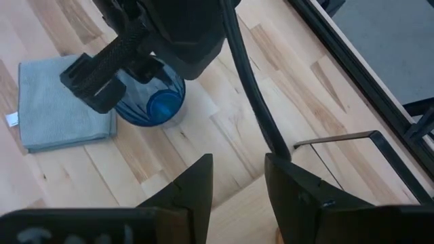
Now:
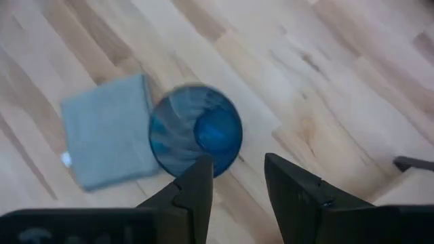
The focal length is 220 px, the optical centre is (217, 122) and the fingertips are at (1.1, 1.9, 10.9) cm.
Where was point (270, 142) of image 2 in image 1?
[208, 123]
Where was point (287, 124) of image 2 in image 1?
[222, 111]
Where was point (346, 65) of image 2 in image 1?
[268, 74]
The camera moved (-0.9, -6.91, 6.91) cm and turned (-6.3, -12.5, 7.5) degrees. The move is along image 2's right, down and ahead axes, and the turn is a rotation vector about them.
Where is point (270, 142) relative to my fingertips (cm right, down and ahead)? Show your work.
In image 1: (208, 123)
Lens distortion: small
Corrected for the turn = (208, 123) rotated by (6.3, 12.5, -7.5) degrees = (255, 97)
Parallax in y = 97 - 142 = -45 px
Pixels from centre = 97 - 122 = -25 px
Depth = (focal length · move down - pixels from centre · move ahead) / parallax = (220 · (-6.91) - (-25) · 6.91) / (-45) = (-1520.2 - (-172.75)) / (-45) = -1347.45 / (-45) = 29.9 cm
Right of the camera = (x - centre x) · depth / focal length = (270 - 217) · 29.9 / 220 = 7.2 cm
Down from the camera = (y - centre y) · depth / focal length = (142 - 122) · 29.9 / 220 = 2.7 cm
From the fingertips = (right, down, depth) - fingertips = (7.2, 2.7, 29.9) - (1.1, 1.9, 10.9) = (6.1, 0.8, 19.0) cm
Between the fingers? no
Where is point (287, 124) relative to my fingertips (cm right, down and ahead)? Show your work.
In image 1: (222, 111)
Lens distortion: small
Corrected for the turn = (222, 111) rotated by (6.3, 12.5, -7.5) degrees = (268, 82)
Parallax in y = 82 - 124 = -42 px
Pixels from centre = 82 - 122 = -40 px
Depth = (focal length · move down - pixels from centre · move ahead) / parallax = (220 · (-6.91) - (-40) · 6.91) / (-42) = (-1520.2 - (-276.4)) / (-42) = -1243.8 / (-42) = 29.6 cm
Right of the camera = (x - centre x) · depth / focal length = (287 - 217) · 29.6 / 220 = 9.4 cm
Down from the camera = (y - centre y) · depth / focal length = (124 - 122) · 29.6 / 220 = 0.3 cm
From the fingertips = (right, down, depth) - fingertips = (9.4, 0.3, 29.6) - (1.1, 1.9, 10.9) = (8.3, -1.6, 18.7) cm
Between the fingers? no
